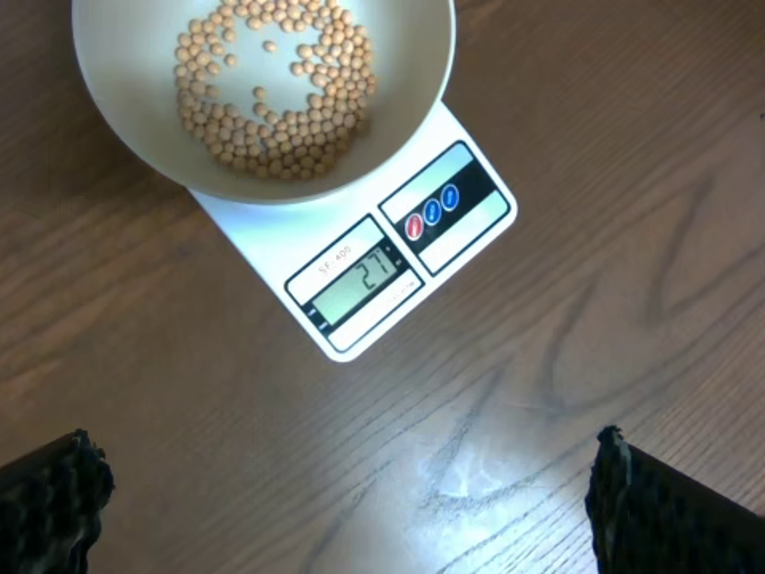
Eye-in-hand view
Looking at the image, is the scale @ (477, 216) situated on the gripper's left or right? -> right
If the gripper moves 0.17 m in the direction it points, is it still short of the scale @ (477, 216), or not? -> yes
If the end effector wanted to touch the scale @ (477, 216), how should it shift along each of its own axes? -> right 0.077 m, down 0.029 m, forward 0.236 m
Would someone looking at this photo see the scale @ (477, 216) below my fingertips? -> no
